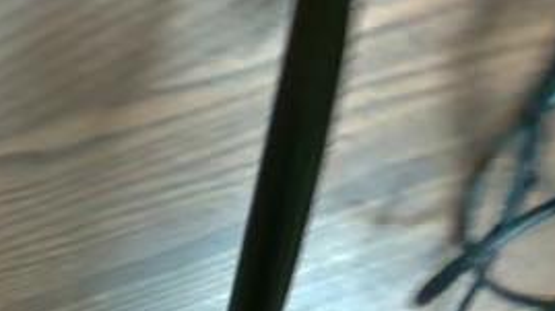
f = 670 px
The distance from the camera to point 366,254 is 32.3 centimeters.
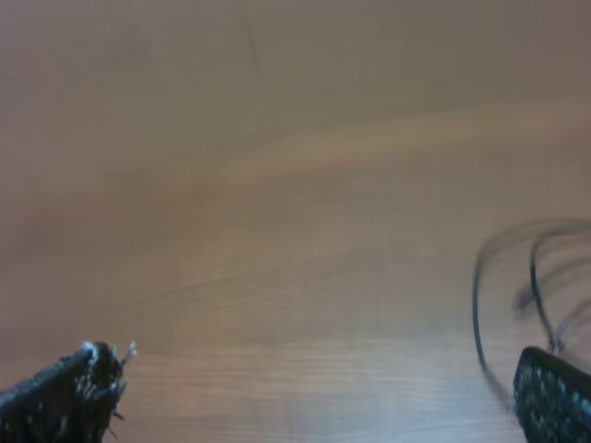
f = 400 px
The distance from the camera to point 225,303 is 49.8 centimeters.
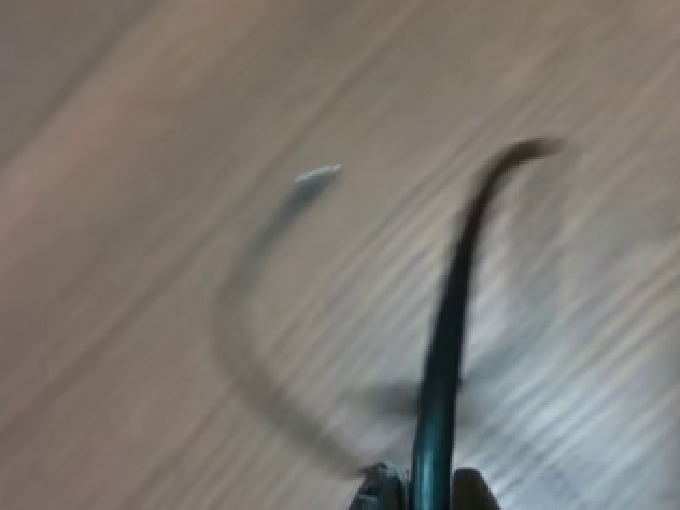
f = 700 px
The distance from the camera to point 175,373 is 44.8 centimeters.
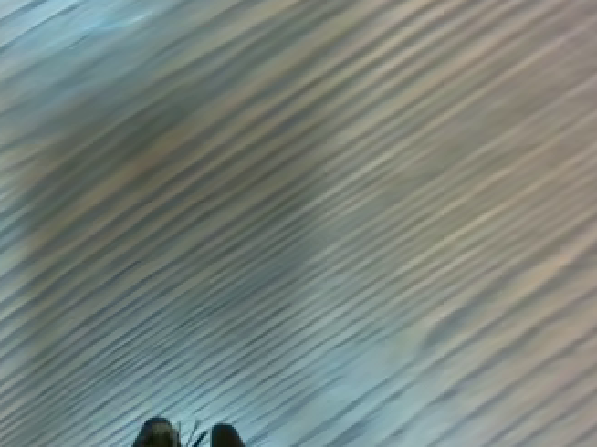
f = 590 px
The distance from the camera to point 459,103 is 16.5 centimeters.
